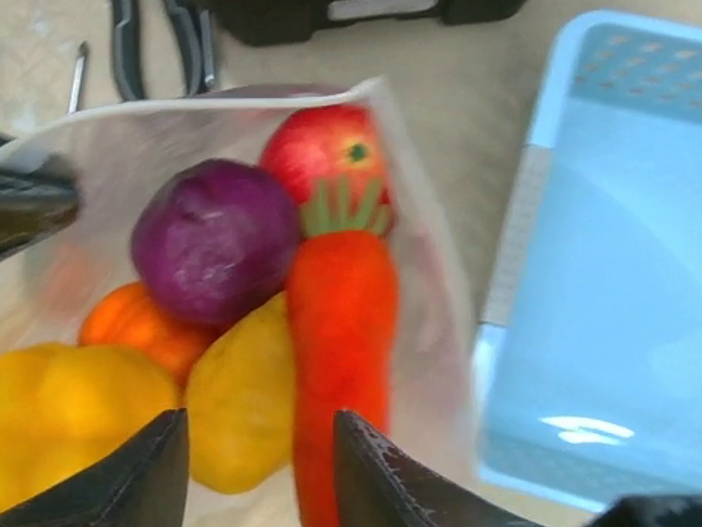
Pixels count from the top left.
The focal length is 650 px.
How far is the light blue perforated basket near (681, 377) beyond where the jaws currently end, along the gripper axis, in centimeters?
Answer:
12.5 centimeters
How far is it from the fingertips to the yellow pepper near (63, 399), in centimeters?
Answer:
10.0 centimeters
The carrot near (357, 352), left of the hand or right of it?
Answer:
Right
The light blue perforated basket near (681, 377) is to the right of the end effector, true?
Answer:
Yes
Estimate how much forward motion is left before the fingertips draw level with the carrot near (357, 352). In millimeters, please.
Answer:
43 millimeters
